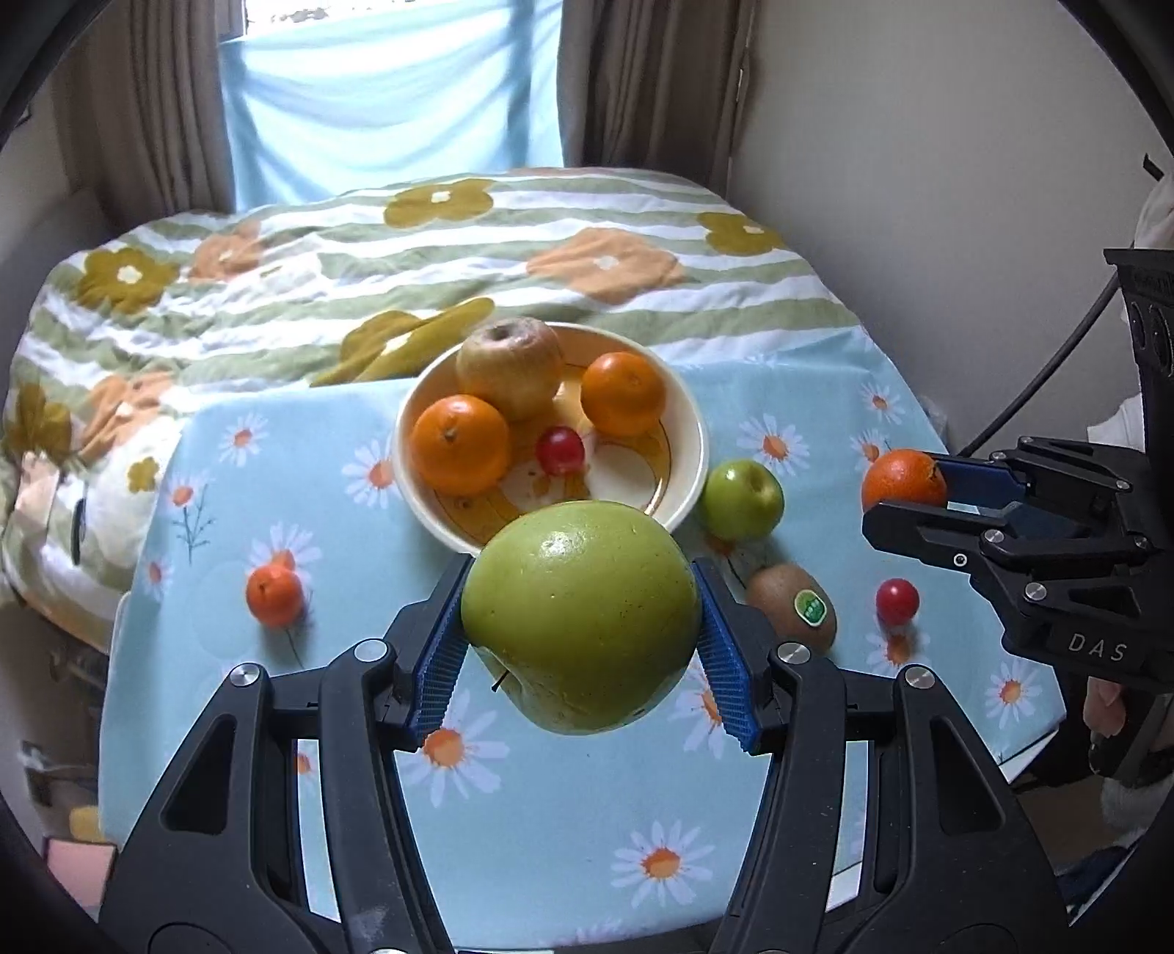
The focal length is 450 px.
Input: What gripper opening do I need for the small red tomato at (560, 452)? A rough figure will do. Reply in plain English.
Output: Just about 0.03 m.
Input: Of the two, the green apple at (580, 604) and the kiwi at (800, 614), which one is farther back? Reply in plain English.
Output: The kiwi is further.
